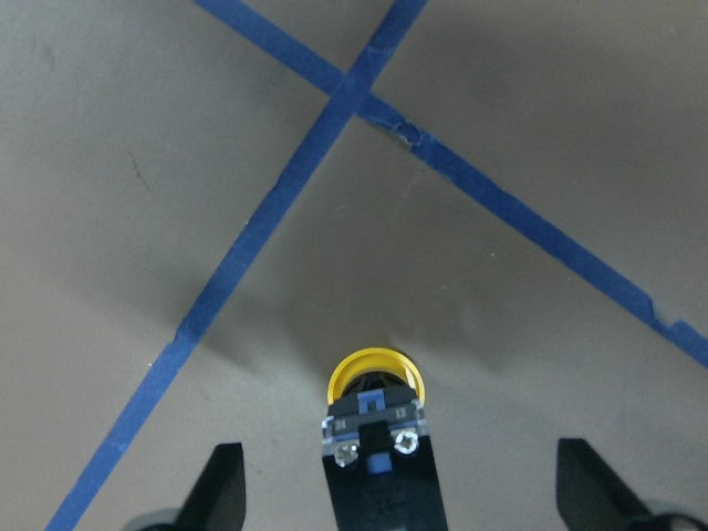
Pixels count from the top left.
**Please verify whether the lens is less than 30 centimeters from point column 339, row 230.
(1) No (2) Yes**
(2)

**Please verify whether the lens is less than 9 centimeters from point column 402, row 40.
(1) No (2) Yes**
(1)

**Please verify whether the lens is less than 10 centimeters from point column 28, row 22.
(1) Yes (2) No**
(2)

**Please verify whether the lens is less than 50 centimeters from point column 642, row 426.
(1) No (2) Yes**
(2)

